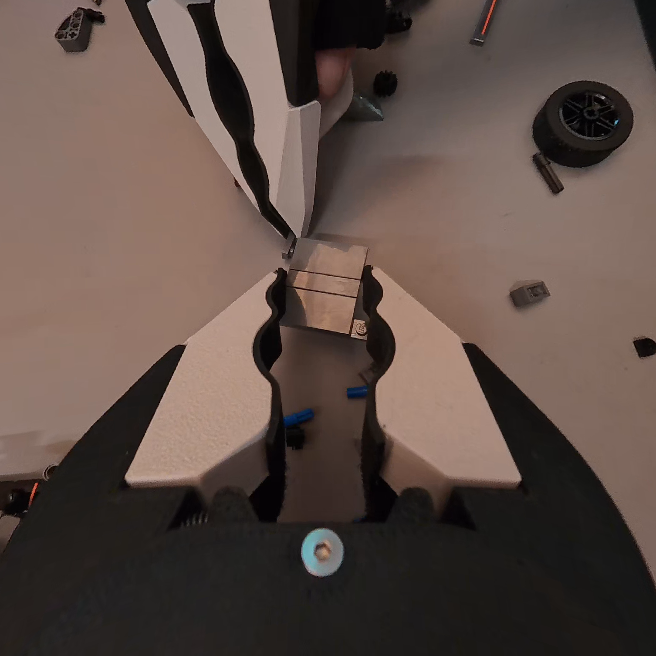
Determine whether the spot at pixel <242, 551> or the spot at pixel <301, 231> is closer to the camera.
the spot at pixel <242, 551>
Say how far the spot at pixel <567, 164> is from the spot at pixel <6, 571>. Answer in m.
0.25 m
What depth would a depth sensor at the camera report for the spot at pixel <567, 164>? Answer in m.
0.18 m
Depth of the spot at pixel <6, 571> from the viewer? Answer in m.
0.05 m
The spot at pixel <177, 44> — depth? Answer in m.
0.13 m
